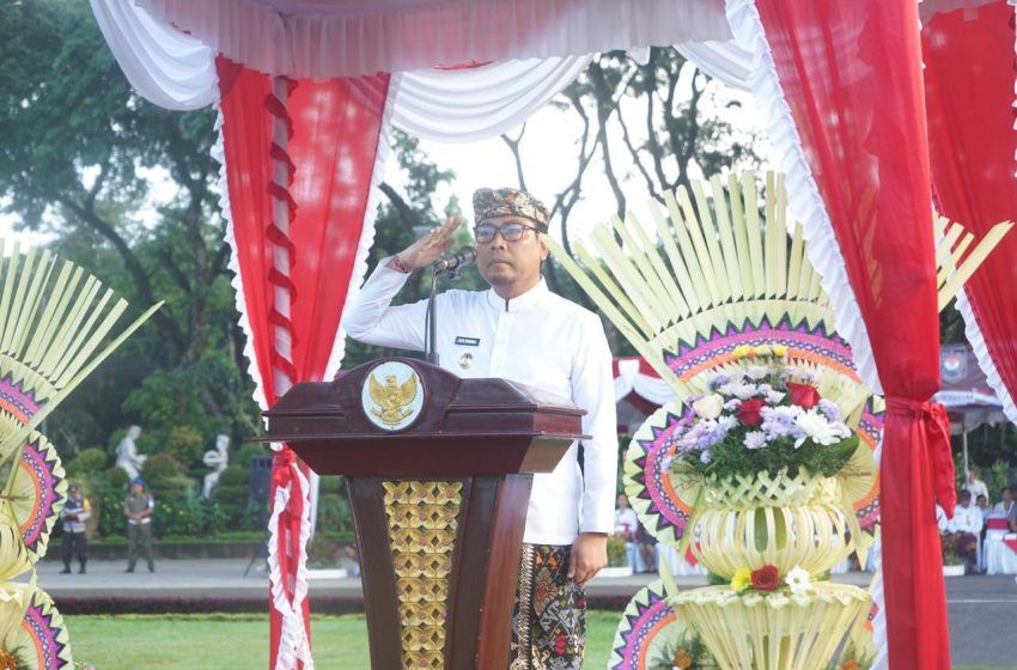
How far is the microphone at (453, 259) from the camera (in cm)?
348.6
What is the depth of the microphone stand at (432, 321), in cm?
343.9
